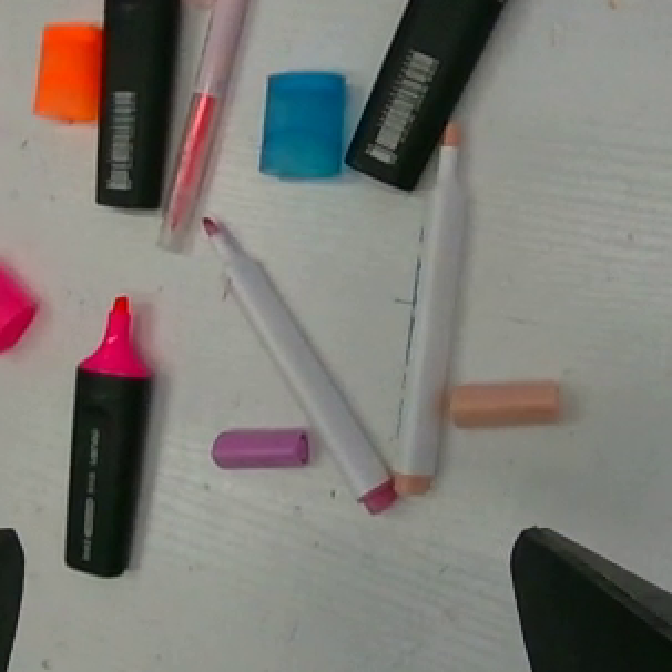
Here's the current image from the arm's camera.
Input: For a robot that picked up the blue cap at (304, 129), which way would it carry it to reach the orange cap at (72, 47), left or right in the frame?
Output: left
Input: Quick one: the blue cap at (304, 129) narrower than 0.5 inches?
Output: no
